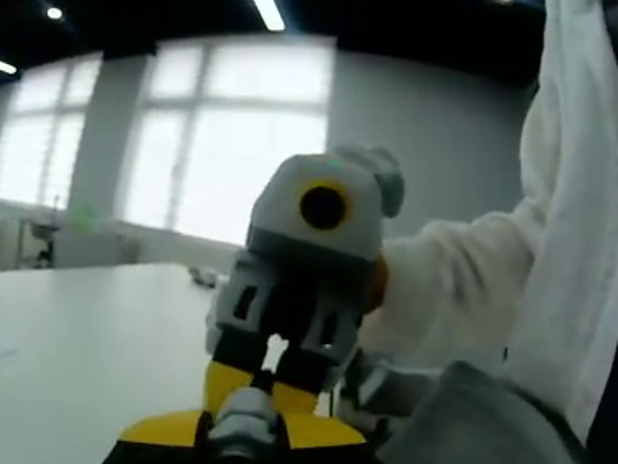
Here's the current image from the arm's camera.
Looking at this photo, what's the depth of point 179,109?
Approximately 2.66 meters.
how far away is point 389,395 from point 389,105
Just about 1.98 meters.
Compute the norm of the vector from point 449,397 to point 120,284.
Close to 1.31 meters.
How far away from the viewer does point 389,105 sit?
The depth is 2.43 meters.
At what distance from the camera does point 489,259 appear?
Roughly 0.31 meters from the viewpoint.
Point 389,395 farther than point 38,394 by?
Just about 0.89 meters.
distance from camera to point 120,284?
I'd estimate 1.24 meters.
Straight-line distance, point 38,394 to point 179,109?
~2.73 meters
